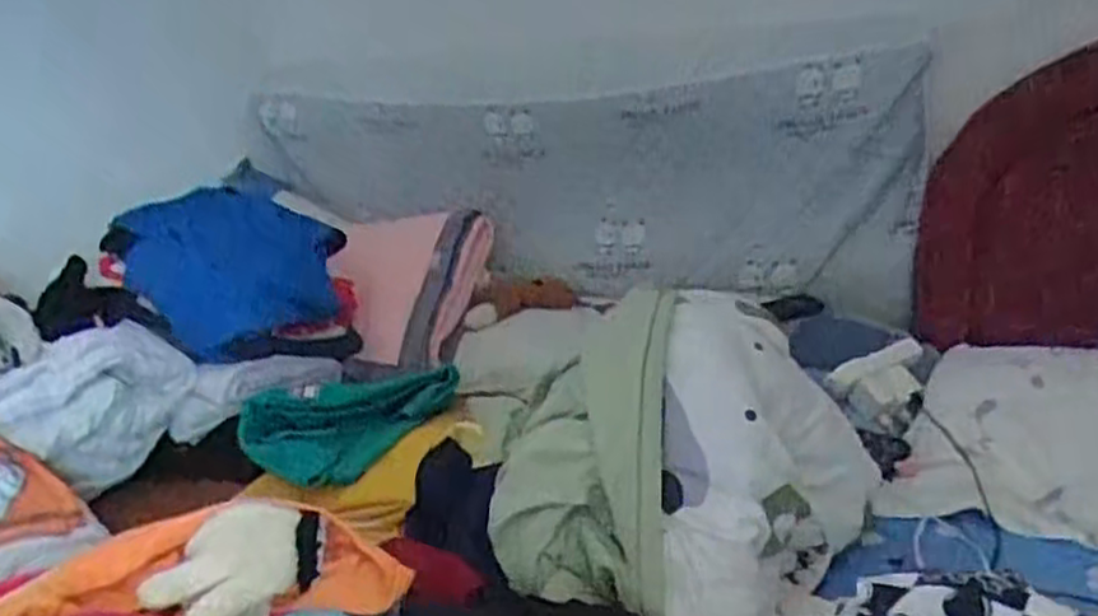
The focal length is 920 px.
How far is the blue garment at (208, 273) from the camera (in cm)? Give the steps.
Edge pixels: (100, 244), (345, 244)
True size ≈ 38.2 cm
Apparent size = 345 − 100 = 245 px
Distance from the camera = focal length × true size ÷ apparent size = 920 × 38.2 ÷ 245 = 143.4 cm
